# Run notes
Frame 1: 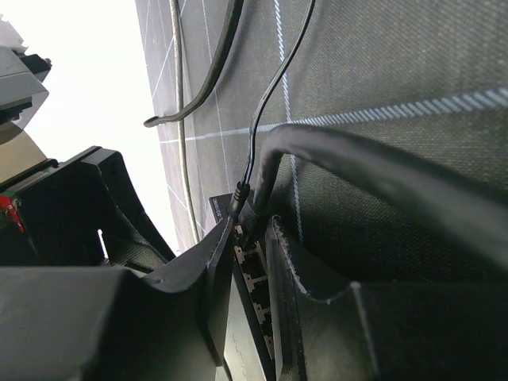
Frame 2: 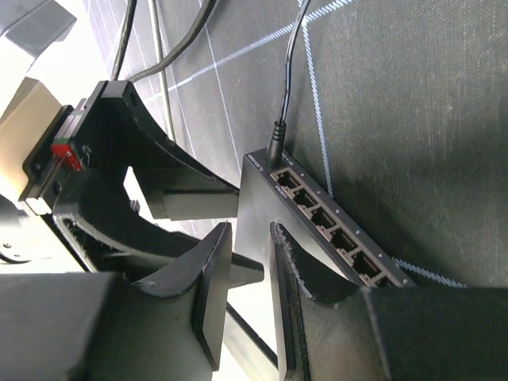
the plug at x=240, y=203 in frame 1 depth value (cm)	14.2
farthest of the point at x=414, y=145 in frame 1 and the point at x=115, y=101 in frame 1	point at x=115, y=101 in frame 1
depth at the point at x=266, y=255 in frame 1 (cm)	14.3
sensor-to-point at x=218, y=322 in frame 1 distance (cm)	9.3
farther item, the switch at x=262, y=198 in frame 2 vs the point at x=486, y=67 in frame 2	switch at x=262, y=198 in frame 2
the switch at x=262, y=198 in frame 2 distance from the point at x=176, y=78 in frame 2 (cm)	19.5
